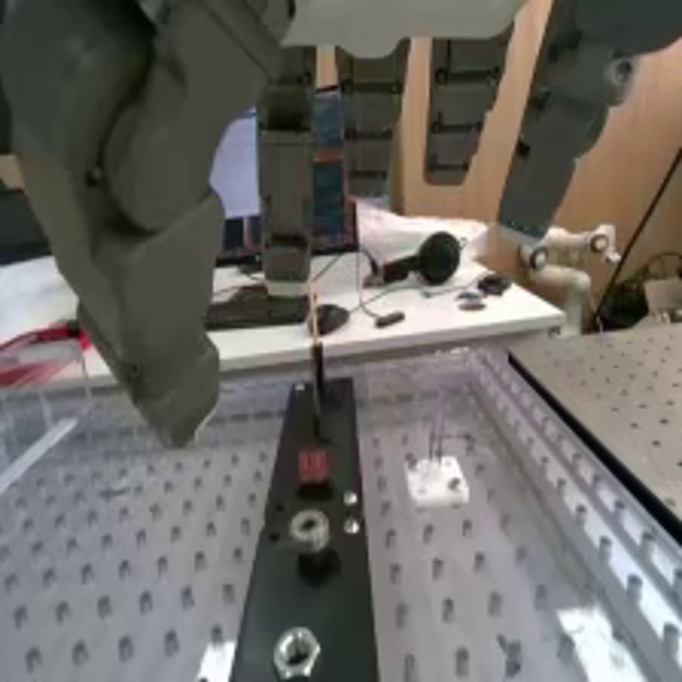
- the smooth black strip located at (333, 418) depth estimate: 0.384 meters
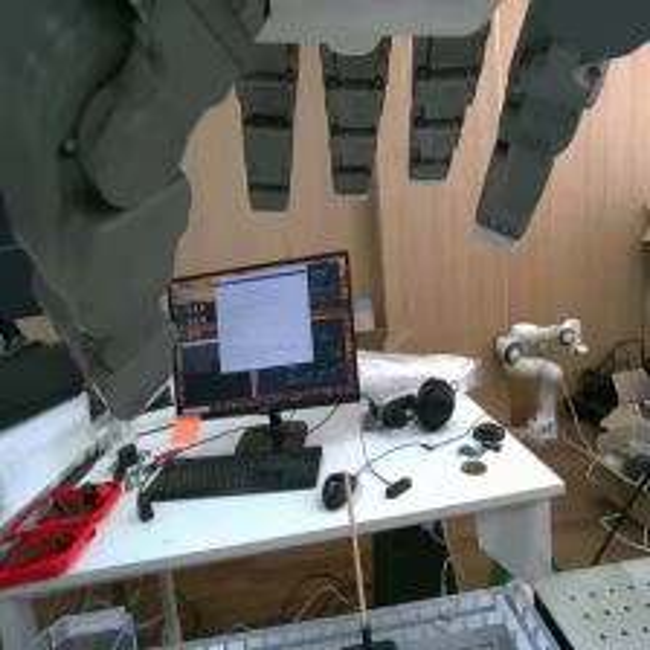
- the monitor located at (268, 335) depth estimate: 1.144 meters
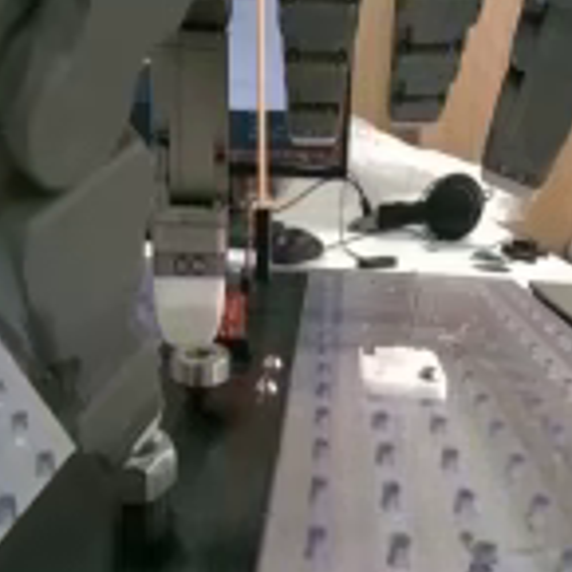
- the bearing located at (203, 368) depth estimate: 0.205 meters
